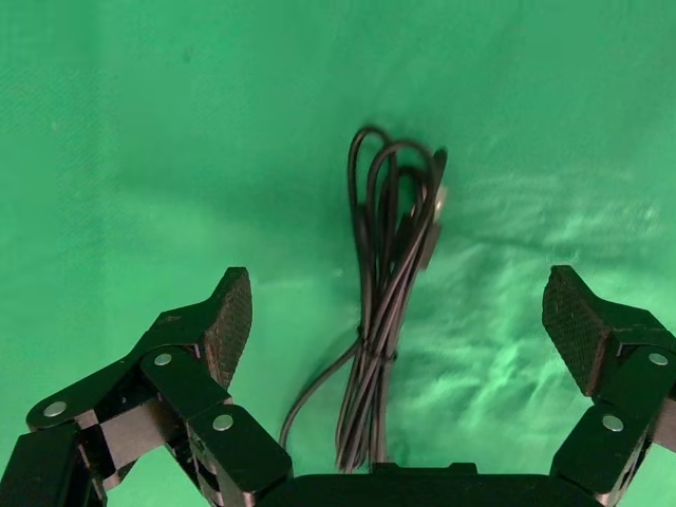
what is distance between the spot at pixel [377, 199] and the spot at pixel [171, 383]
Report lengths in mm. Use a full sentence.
distance from the spot at pixel [377, 199] to the spot at pixel [171, 383] is roughly 93 mm
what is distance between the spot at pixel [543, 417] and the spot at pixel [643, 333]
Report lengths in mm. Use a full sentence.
distance from the spot at pixel [543, 417] to the spot at pixel [643, 333] is roughly 93 mm
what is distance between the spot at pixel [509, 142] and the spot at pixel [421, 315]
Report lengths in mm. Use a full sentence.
distance from the spot at pixel [509, 142] to the spot at pixel [421, 315] is roughly 69 mm
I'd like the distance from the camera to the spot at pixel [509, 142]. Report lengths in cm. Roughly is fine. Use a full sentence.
The distance between the lens and the spot at pixel [509, 142] is 15 cm.
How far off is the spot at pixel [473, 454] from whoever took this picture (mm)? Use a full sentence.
The spot at pixel [473, 454] sits 190 mm from the camera.
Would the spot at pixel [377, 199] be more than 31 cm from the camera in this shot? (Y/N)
N
